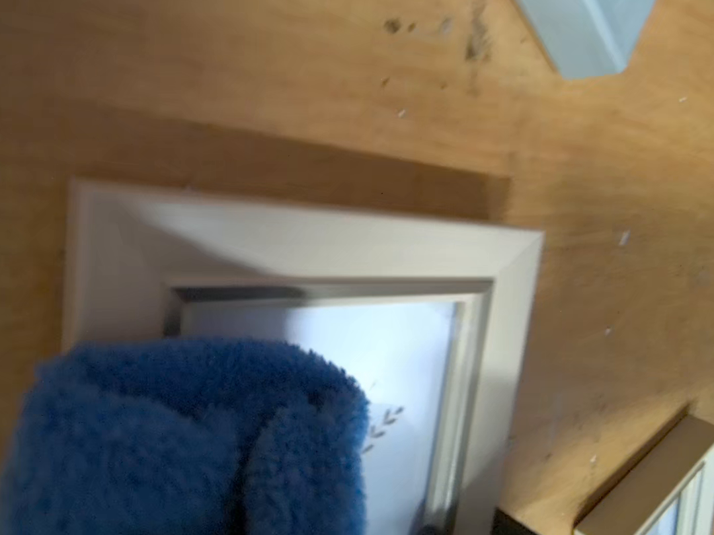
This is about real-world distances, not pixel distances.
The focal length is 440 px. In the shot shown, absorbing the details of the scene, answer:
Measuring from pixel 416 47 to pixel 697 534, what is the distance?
0.419 meters

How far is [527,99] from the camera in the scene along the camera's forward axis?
0.176 metres

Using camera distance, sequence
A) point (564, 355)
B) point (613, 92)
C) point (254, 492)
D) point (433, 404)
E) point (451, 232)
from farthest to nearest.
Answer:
point (564, 355)
point (613, 92)
point (433, 404)
point (451, 232)
point (254, 492)

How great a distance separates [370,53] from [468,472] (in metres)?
0.136

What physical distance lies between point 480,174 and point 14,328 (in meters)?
0.150

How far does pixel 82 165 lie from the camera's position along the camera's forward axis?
0.277ft

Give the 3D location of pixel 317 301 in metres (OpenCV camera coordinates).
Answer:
(-0.011, 0.008, 0.112)

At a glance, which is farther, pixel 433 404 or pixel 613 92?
pixel 613 92

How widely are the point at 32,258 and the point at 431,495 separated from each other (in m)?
0.147

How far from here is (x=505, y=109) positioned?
0.557ft

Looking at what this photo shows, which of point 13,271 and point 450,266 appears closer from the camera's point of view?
point 13,271

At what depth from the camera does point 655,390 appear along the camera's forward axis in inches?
12.85

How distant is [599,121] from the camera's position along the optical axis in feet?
0.697

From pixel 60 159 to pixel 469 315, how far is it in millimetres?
128

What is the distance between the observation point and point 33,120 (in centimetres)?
7.7

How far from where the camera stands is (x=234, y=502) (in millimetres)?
70

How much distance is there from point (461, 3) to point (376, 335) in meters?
0.101

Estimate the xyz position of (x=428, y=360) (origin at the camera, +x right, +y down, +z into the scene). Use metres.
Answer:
(0.022, 0.028, 0.155)

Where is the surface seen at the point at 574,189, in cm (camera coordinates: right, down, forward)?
(9.1, -3.2, 21.1)

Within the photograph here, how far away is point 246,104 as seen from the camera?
106 mm

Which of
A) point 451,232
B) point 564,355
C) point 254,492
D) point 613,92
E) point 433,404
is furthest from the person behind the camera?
point 564,355

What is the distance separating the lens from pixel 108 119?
86 mm

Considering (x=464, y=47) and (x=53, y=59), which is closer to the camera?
(x=53, y=59)
